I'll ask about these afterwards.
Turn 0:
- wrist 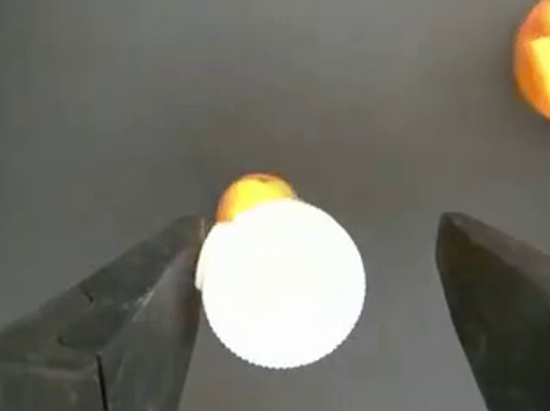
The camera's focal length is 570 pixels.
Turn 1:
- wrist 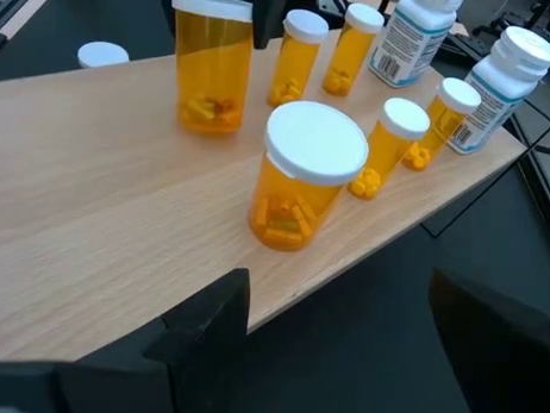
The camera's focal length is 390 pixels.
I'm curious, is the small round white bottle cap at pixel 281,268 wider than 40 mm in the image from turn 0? no
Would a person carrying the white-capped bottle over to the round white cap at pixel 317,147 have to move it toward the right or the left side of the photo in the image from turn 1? left
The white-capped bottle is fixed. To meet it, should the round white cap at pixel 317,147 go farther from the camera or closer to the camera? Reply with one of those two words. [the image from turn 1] farther
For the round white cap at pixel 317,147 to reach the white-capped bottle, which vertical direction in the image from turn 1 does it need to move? up
